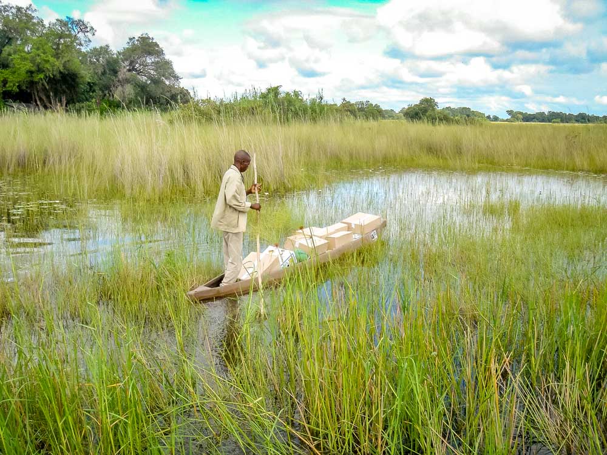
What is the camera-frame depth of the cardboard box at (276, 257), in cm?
546.9
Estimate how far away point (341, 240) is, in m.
6.191
